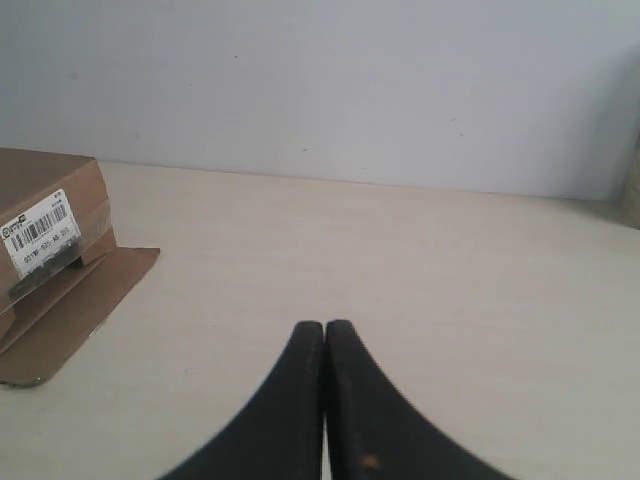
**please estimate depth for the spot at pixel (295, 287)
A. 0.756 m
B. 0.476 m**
B

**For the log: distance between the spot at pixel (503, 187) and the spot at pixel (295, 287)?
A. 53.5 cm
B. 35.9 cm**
B

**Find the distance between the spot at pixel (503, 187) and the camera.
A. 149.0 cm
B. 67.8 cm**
B

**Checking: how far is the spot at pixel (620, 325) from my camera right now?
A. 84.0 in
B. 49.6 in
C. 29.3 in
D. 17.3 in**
D

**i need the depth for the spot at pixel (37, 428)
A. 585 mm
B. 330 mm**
B

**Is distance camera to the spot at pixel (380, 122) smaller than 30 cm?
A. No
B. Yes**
A

